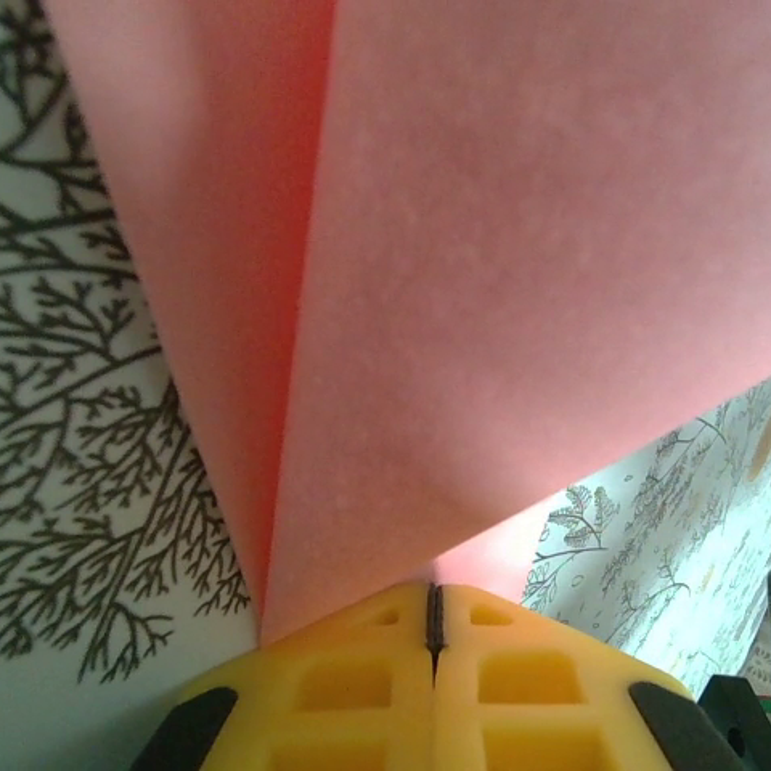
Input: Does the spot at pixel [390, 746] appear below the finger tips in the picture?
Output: Yes.
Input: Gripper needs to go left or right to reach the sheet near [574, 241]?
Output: Right.
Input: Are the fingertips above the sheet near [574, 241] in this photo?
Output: No.
